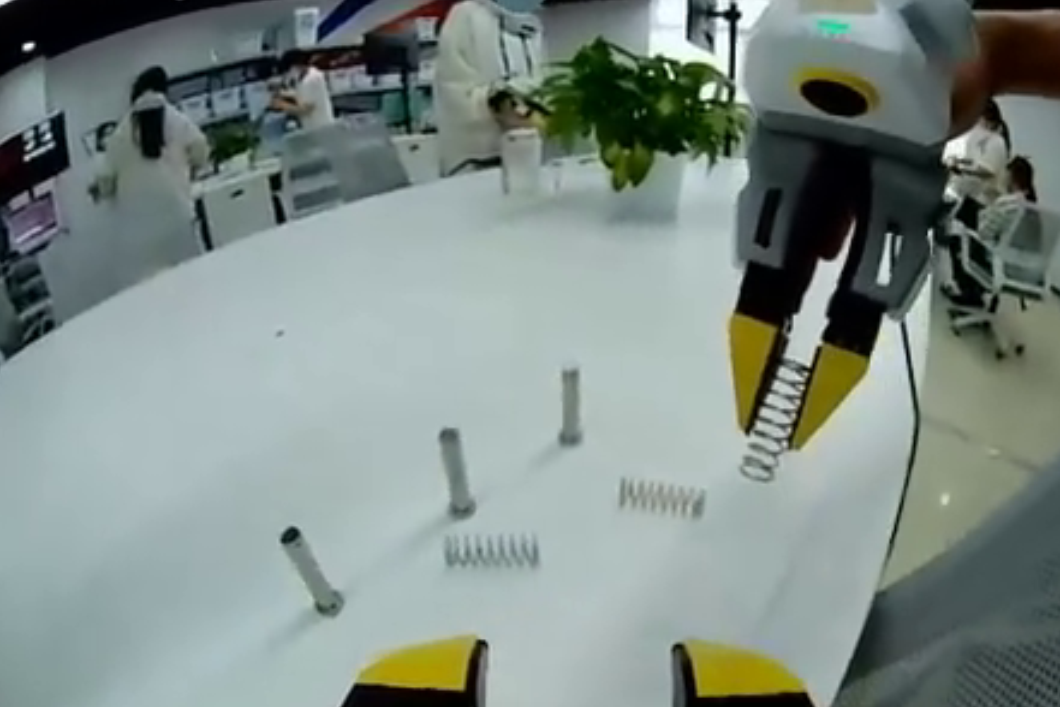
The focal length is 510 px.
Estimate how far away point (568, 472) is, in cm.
32.8
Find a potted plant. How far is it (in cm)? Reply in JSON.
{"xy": [657, 114], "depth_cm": 71.4}
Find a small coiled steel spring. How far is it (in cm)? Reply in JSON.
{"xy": [469, 551], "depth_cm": 27.0}
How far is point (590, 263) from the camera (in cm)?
65.4
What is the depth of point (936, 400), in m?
1.919
